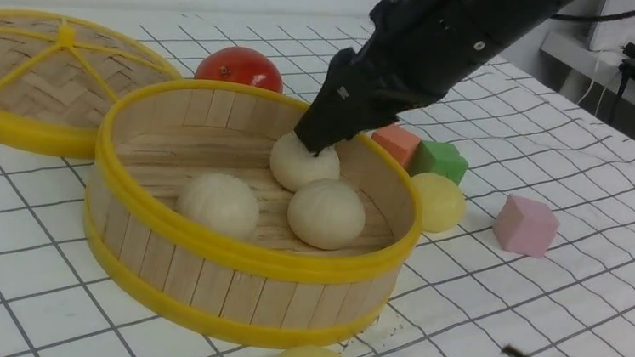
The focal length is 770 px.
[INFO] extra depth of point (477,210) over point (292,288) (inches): 10.6
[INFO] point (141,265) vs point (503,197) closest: point (141,265)
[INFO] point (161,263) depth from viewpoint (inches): 16.9
